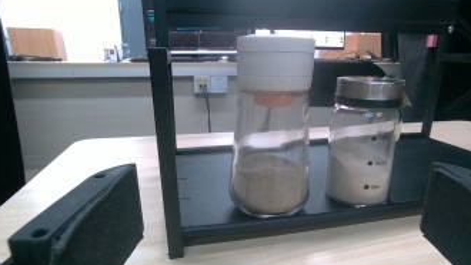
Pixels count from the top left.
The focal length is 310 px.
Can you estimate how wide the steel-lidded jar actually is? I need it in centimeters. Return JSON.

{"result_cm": 6.6}

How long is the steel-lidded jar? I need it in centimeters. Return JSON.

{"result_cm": 12.8}

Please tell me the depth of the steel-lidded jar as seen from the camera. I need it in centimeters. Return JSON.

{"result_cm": 29.6}

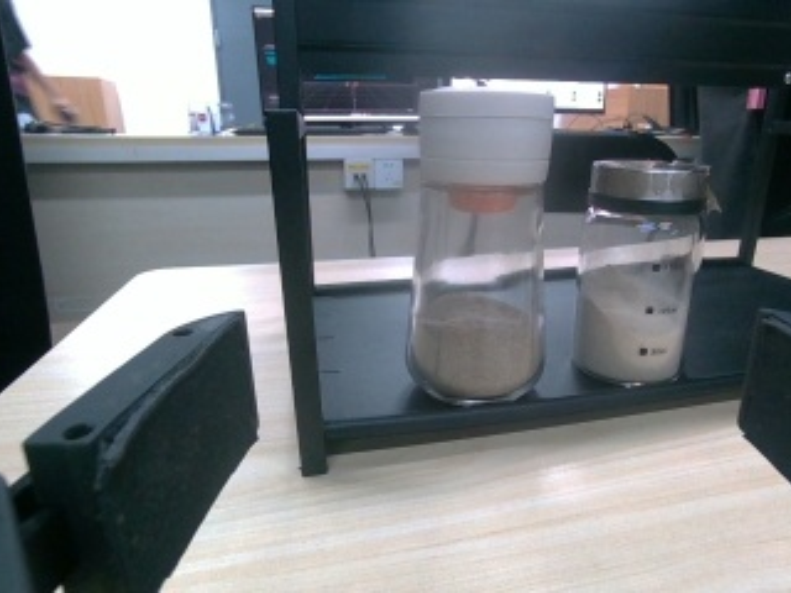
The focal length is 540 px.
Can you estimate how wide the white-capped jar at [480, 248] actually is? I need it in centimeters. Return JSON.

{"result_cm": 6.2}

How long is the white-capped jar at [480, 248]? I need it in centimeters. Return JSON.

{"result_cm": 15.4}

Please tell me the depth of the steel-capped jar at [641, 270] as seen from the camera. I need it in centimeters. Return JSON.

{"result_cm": 29.6}

